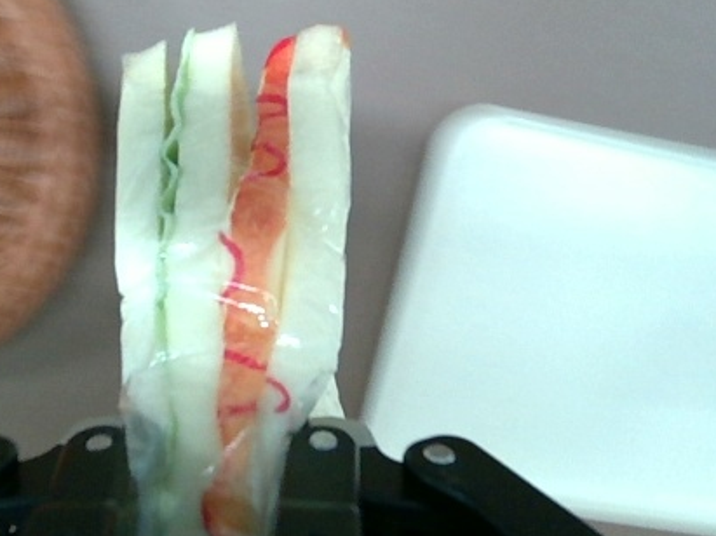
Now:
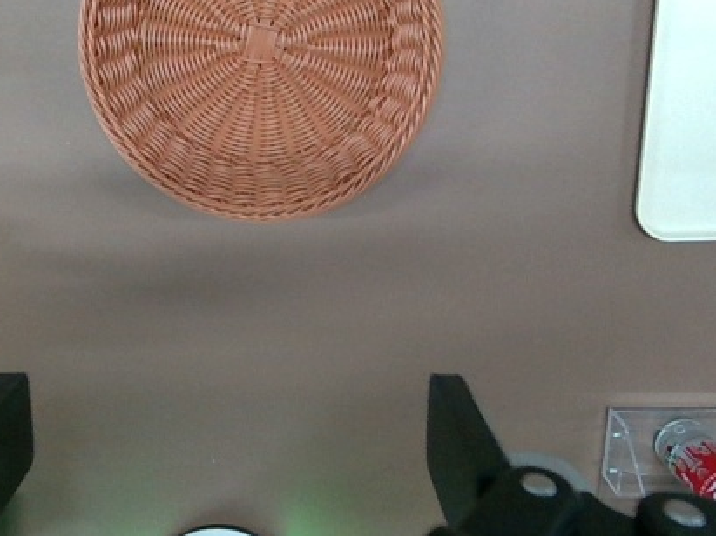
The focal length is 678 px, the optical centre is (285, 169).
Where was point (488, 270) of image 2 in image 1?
hidden
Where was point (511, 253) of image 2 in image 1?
hidden
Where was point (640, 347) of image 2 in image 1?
out of view
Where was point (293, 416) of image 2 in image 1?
out of view
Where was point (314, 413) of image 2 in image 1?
out of view
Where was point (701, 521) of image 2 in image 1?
on the gripper
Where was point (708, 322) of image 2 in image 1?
out of view
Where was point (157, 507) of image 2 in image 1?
out of view
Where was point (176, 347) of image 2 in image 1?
out of view
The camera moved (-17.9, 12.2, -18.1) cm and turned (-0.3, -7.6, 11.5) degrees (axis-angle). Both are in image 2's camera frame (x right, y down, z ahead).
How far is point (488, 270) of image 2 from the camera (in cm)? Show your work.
In image 1: hidden, so can't triangulate
Depth ~ 64.2 cm
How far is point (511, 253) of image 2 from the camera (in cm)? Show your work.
In image 1: hidden, so can't triangulate
Depth ~ 63.8 cm
